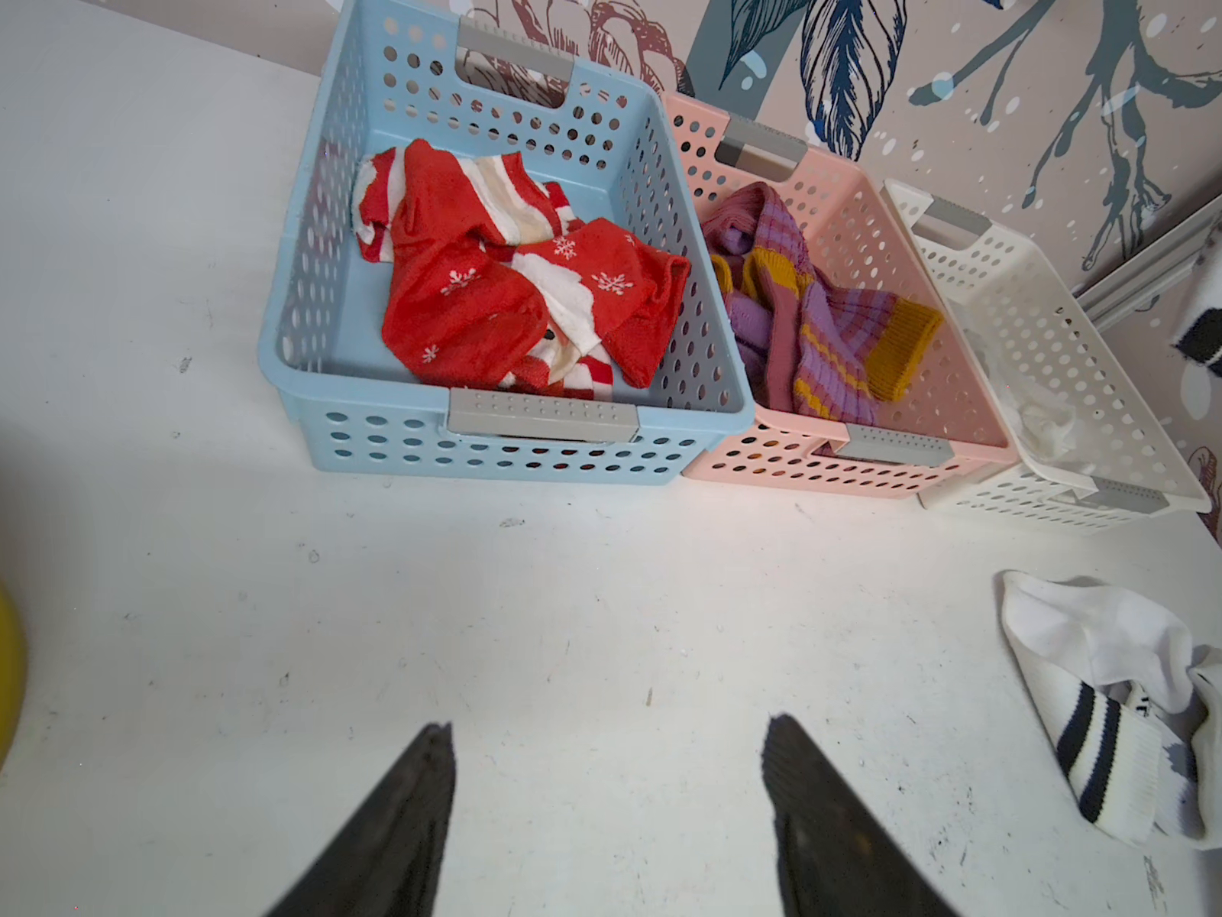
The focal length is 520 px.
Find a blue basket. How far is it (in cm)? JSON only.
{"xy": [379, 425], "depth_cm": 21.5}
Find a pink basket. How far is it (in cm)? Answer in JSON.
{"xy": [893, 450], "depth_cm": 28.5}
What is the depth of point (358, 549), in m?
0.24
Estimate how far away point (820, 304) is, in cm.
39.0
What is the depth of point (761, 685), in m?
0.28
